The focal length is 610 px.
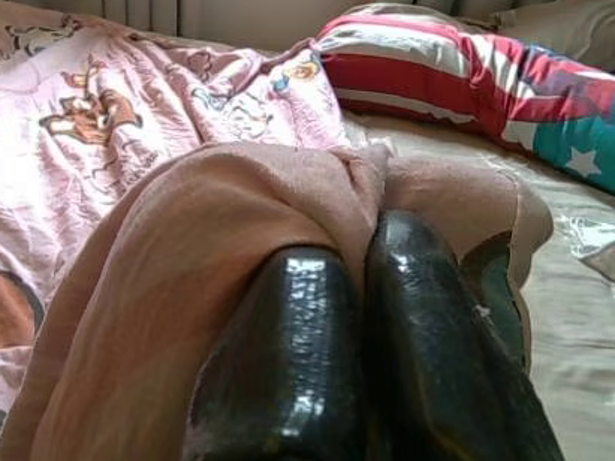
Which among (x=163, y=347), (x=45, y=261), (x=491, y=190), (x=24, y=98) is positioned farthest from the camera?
(x=24, y=98)

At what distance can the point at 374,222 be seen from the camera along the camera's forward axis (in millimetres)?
96

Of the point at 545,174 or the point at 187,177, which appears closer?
the point at 187,177

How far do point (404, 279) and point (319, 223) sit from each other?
18 millimetres

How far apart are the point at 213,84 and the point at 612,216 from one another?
78.6 centimetres

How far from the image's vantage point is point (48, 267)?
64.6 centimetres

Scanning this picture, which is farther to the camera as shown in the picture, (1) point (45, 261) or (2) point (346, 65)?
(2) point (346, 65)

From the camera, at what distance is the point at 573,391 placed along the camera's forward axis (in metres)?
0.638

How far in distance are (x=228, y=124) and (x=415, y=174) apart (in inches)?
36.91

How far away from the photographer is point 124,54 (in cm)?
128.4

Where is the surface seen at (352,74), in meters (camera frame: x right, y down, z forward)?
(0.090, -0.324, 1.230)

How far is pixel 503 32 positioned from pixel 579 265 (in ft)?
2.592

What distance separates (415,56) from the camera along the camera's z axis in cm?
118.9

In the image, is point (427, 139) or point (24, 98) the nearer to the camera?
point (24, 98)

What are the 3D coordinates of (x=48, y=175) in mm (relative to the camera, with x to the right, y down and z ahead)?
(-355, -74, 811)

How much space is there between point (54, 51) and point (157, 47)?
23.1 cm

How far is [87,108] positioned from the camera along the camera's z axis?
1017 mm

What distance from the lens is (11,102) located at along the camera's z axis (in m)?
0.965

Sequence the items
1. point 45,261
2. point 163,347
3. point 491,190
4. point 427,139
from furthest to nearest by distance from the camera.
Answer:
1. point 427,139
2. point 45,261
3. point 491,190
4. point 163,347

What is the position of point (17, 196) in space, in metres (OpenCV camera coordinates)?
(-0.366, -0.042, 0.745)

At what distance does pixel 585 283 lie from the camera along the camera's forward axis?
83.9 centimetres

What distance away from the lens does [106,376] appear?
8.8 centimetres
